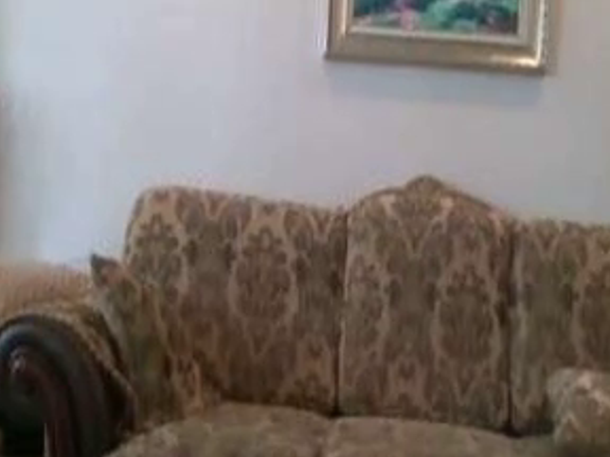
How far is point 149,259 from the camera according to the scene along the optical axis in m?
2.263

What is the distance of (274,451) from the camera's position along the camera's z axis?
5.427 ft

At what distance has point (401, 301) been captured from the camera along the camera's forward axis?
2188 mm

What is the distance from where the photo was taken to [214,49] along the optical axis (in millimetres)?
2598

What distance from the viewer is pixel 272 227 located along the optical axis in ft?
7.485

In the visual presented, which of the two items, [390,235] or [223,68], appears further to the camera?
[223,68]

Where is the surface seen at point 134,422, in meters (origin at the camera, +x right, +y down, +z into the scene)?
(-0.437, 0.372, 1.742)

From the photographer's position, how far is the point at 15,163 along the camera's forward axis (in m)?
2.661

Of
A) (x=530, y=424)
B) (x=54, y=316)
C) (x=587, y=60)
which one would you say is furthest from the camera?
(x=587, y=60)

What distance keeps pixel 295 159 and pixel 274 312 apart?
0.523 metres

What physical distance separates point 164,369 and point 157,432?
0.521 ft

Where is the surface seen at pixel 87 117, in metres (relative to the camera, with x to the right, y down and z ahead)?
(-0.832, -0.317, 2.639)

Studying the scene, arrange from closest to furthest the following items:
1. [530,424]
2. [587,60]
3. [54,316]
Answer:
[54,316] → [530,424] → [587,60]

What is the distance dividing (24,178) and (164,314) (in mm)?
1064

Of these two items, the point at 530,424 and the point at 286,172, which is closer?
the point at 530,424

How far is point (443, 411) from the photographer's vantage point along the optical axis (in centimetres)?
210.1

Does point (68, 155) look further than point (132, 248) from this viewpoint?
Yes

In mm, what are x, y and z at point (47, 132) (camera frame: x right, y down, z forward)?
(-992, -276, 2653)

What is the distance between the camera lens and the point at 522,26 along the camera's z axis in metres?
2.483

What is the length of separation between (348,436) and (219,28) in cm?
133.9

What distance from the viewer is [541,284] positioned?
216.1 cm

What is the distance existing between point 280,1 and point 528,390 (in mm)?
1356

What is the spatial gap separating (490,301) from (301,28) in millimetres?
1020
